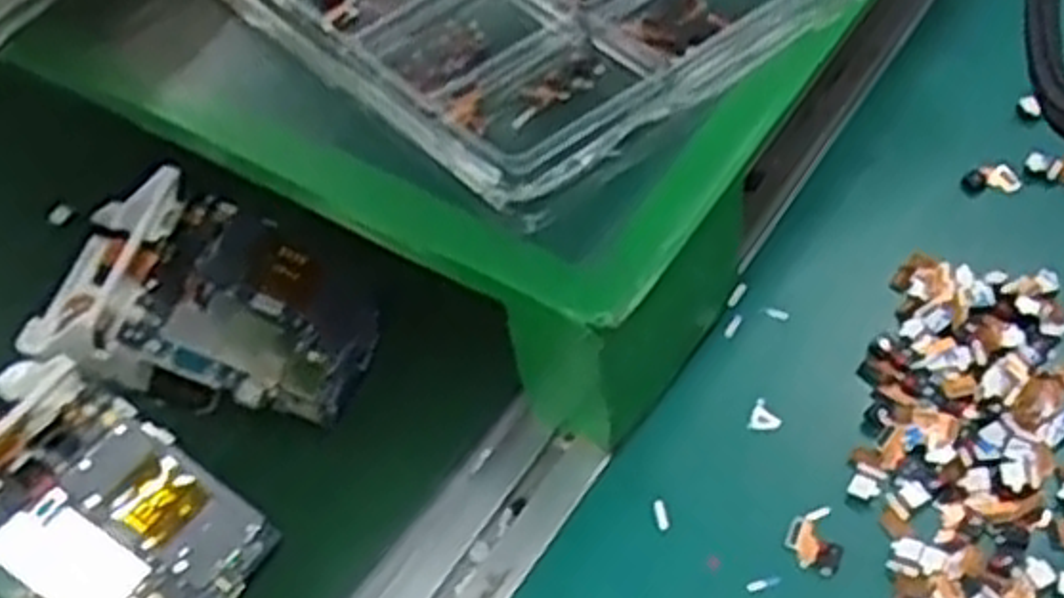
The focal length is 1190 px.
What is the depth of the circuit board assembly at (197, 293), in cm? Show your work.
Endpoints: (78, 251), (354, 392)
Physical size ~ 11.6 cm
Size in the image = sqrt((354 - 78)**2 + (392 - 251)**2) = 310 px
Distance = focal length * physical size / size in the image = 1190 * 11.6 / 310 = 44.5 cm
